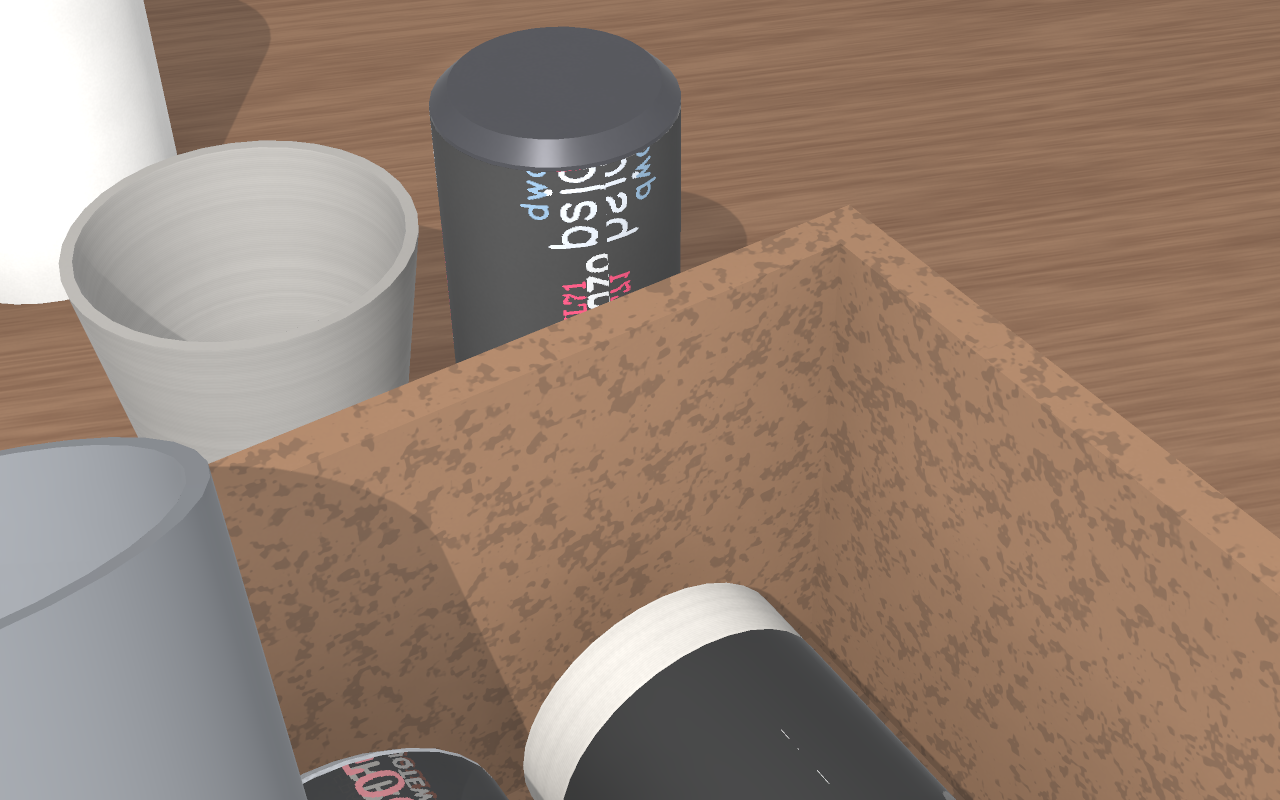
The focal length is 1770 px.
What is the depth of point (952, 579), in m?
0.361
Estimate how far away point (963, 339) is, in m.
0.327
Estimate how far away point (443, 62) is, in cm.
63.7
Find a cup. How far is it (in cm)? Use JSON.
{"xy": [244, 280], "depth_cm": 46.2}
